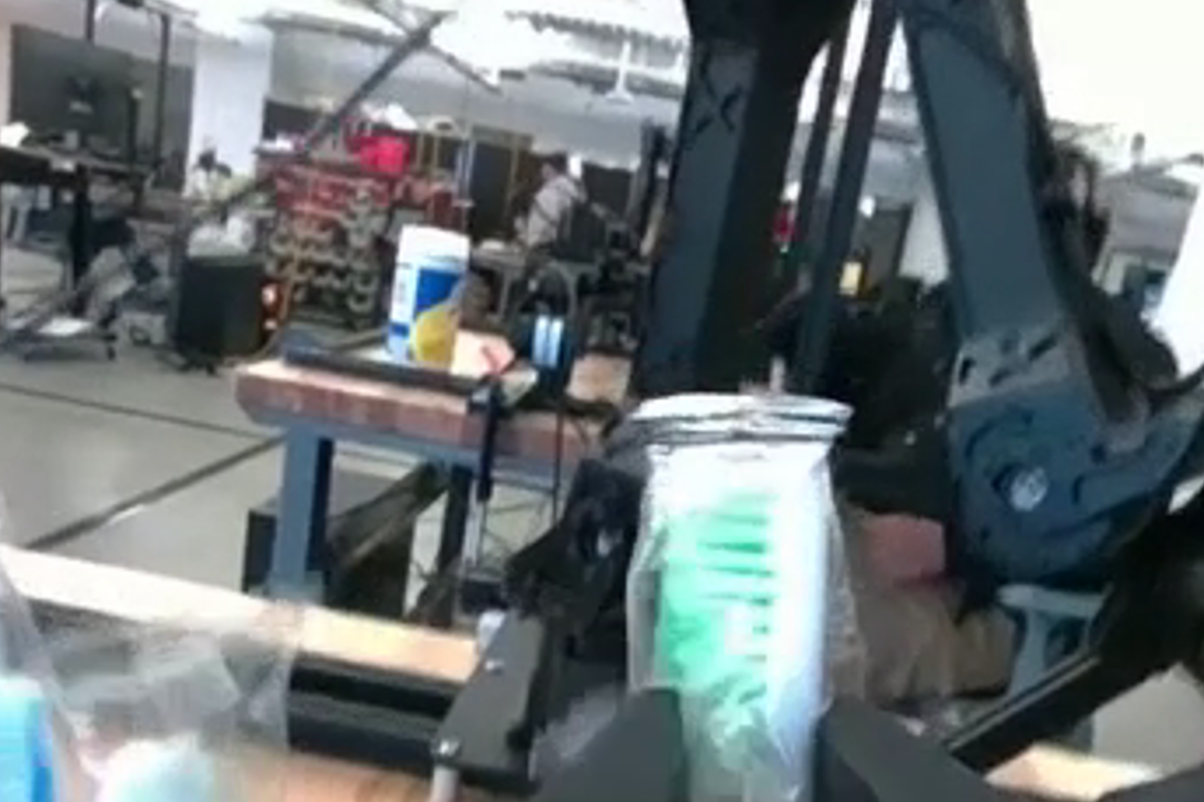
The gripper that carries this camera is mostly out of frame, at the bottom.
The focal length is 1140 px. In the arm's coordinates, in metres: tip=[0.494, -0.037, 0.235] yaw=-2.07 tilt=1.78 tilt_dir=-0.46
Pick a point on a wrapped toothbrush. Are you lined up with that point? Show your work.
Wrapped toothbrush: pixel (740, 684)
Going straight down, the gripper lands at: (752, 765)
Gap right in the image ≈ -0.003 m
Gap up in the image ≈ -0.004 m
Image right, in the arm's axes = (cos(yaw), sin(yaw)) = (cos(-2.07), sin(-2.07)) = (-0.479, -0.878)
Image up, in the arm's axes = (-sin(yaw), cos(yaw)) = (0.878, -0.479)
Move = gap right × image right + gap up × image up = -0.003 × (-0.479, -0.878) + (-0.004) × (0.878, -0.479) = (-0.002, 0.005) m
New position = tip + move = (0.494, -0.037) + (-0.002, 0.005) = (0.492, -0.032) m
Distance to move = √((-0.002)² + 0.005²) = 0.005 m
Lined up (within 0.02 m)? 0.005 < 0.02, so yes
